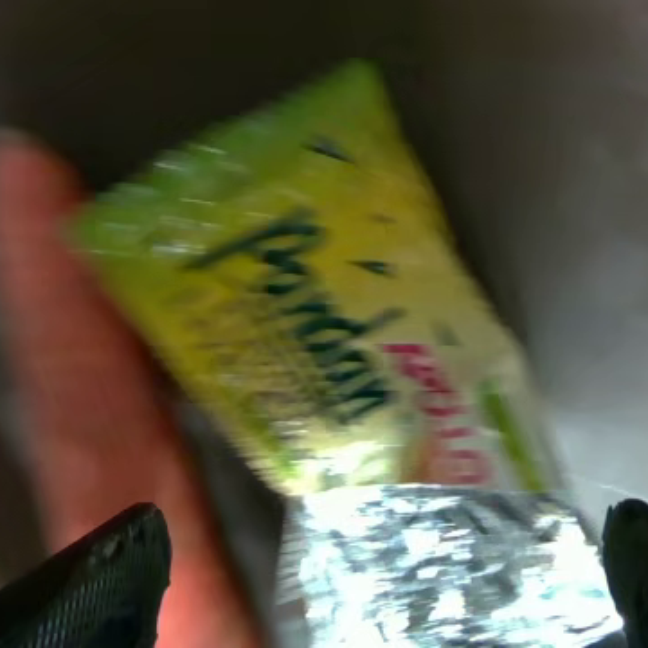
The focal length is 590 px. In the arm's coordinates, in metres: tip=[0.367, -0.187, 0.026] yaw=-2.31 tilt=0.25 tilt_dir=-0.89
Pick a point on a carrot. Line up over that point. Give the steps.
Carrot: at (108, 452)
Where the gripper would land: (379, 481)
Gap right in the picture ≈ -0.048 m
Gap up in the picture ≈ 0.009 m
Picture right, in the arm's axes = (cos(yaw), sin(yaw)) = (cos(-2.31), sin(-2.31)) = (-0.674, -0.739)
Picture up, in the arm's axes = (-sin(yaw), cos(yaw)) = (0.739, -0.674)
Move = gap right × picture right + gap up × picture up = -0.048 × (-0.674, -0.739) + 0.009 × (0.739, -0.674) = (0.039, 0.029) m
Target = tip + move = (0.367, -0.187) + (0.039, 0.029) = (0.406, -0.158) m
Distance to move = √(0.039² + 0.029²) = 0.049 m
Lined up before the move (within 0.02 m)? 0.049 ≥ 0.02, so no
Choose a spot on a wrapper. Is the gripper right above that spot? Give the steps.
Wrapper: at (269, 252)
Where the gripper would land: (379, 481)
Gap right in the picture ≈ -0.020 m
Gap up in the picture ≈ 0.044 m
Picture right, in the arm's axes = (cos(yaw), sin(yaw)) = (cos(-2.31), sin(-2.31)) = (-0.674, -0.739)
Picture up, in the arm's axes = (-sin(yaw), cos(yaw)) = (0.739, -0.674)
Move = gap right × picture right + gap up × picture up = -0.020 × (-0.674, -0.739) + 0.044 × (0.739, -0.674) = (0.046, -0.015) m
Target = tip + move = (0.367, -0.187) + (0.046, -0.015) = (0.413, -0.202) m
Distance to move = √(0.046² + (-0.015)²) = 0.048 m
Lined up (within 0.02 m)? 0.048 ≥ 0.02, so no
